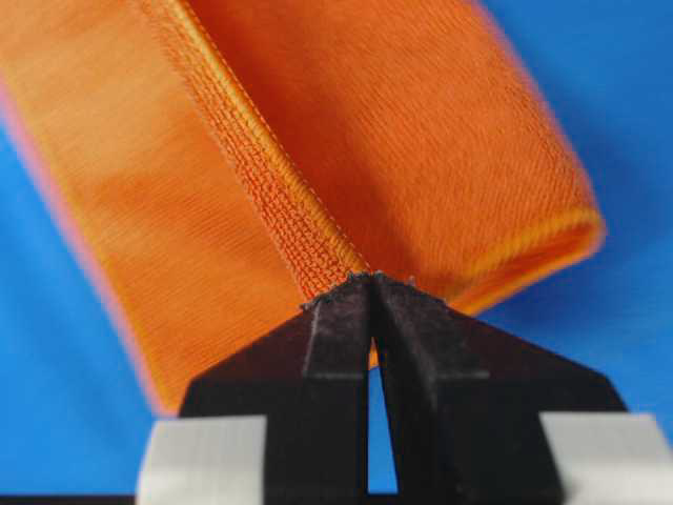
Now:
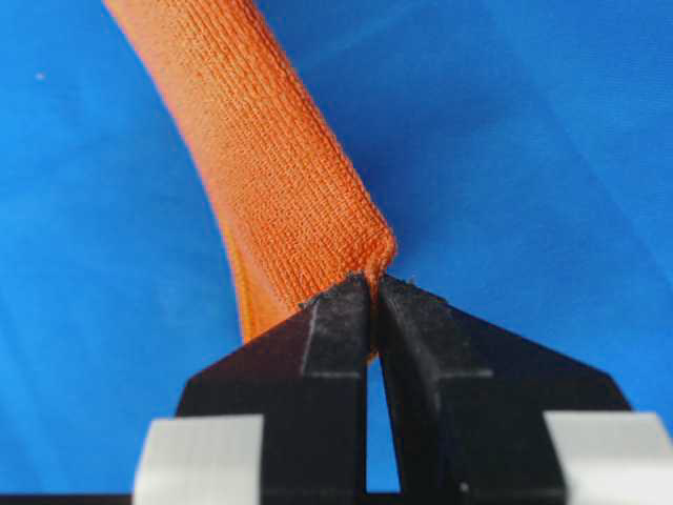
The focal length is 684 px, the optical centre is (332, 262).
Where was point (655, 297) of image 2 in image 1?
out of view
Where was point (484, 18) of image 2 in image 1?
out of view
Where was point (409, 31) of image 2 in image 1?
out of view
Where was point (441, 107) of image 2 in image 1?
out of view
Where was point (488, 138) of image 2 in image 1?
out of view
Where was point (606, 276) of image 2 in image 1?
out of view
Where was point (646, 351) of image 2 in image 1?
out of view
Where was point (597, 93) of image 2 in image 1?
out of view
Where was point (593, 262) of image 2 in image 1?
out of view
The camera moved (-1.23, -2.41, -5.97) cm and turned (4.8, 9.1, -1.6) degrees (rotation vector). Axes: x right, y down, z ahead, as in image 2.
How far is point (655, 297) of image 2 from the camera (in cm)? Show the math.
Match in image 1: out of view, so can't triangulate
Estimated depth ~ 28.0 cm
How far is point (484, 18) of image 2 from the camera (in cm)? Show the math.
Match in image 1: out of view, so can't triangulate
Estimated depth ~ 30.6 cm
